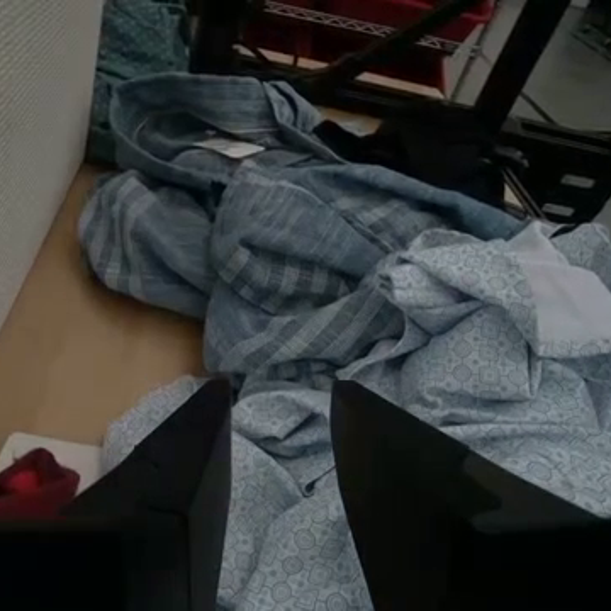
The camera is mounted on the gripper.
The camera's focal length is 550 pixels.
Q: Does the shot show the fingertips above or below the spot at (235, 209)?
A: In the shot, the fingertips are below the spot at (235, 209).
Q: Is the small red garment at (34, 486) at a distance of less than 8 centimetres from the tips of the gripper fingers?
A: no
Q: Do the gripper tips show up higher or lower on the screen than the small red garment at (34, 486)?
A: The gripper tips are higher in the image.
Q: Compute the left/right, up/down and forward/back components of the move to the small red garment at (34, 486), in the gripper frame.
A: It's 9.0 centimetres left, 8.6 centimetres down and 8.7 centimetres forward.
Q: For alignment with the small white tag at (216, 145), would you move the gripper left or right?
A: Hmm, left.
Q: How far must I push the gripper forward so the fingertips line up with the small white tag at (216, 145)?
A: Close to 32.8 centimetres.
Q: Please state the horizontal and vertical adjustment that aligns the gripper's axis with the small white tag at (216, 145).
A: The alignment correction needed for the small white tag at (216, 145) in the tool frame is 2.4 centimetres left and 3.3 centimetres up.
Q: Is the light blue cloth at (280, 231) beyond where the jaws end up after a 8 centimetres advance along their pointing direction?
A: yes
